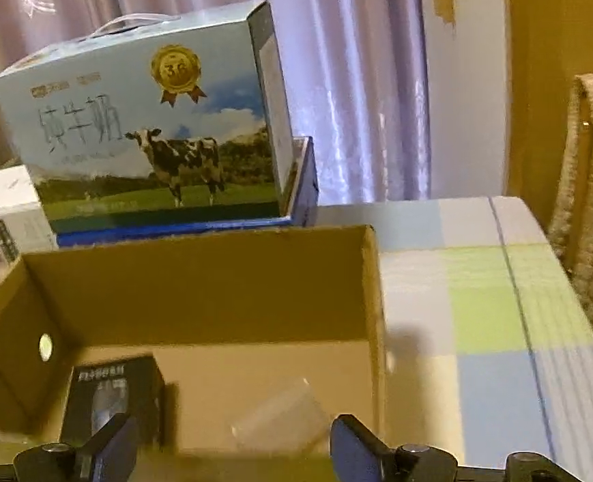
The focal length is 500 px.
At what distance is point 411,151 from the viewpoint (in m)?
1.52

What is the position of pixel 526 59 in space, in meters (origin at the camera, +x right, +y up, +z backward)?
(0.292, 0.234, -0.570)

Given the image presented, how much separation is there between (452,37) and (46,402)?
36.19 inches

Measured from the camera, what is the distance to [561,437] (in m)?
0.36

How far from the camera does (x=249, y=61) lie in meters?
0.42

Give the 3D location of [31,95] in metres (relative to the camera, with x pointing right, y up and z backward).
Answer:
(-0.260, 0.154, -0.452)

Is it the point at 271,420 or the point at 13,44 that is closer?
the point at 271,420

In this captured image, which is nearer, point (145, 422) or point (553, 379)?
point (145, 422)

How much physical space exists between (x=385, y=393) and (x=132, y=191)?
354 mm

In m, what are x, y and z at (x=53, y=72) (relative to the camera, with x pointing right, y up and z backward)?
(-0.229, 0.171, -0.438)

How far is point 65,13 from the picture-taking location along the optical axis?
137.3 cm

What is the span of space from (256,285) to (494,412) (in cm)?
23.4

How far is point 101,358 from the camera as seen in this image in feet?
1.63

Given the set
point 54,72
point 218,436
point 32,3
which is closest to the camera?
point 218,436

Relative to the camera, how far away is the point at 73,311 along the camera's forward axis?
48.1cm

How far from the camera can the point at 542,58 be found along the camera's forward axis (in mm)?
565

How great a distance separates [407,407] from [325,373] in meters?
0.08

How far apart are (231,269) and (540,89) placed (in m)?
0.46

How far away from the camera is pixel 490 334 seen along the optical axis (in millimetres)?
465

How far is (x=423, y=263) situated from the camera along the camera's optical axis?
571 millimetres

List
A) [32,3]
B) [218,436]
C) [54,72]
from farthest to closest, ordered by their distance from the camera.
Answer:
1. [32,3]
2. [54,72]
3. [218,436]

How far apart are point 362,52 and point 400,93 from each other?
16.2 centimetres

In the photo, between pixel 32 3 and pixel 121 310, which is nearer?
pixel 121 310
